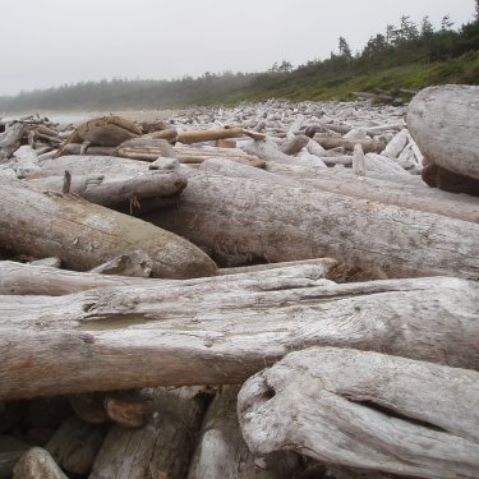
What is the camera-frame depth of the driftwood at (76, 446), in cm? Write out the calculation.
Edges: (85, 421), (64, 471)
Physical size across the view ≈ 24.6 cm
Apparent size = √((85 - 64)² + (471 - 421)²) = 54 px
Focal length ≈ 480 px
Depth = focal length × physical size / apparent size = 480 × 24.6 / 54 = 218.7 cm
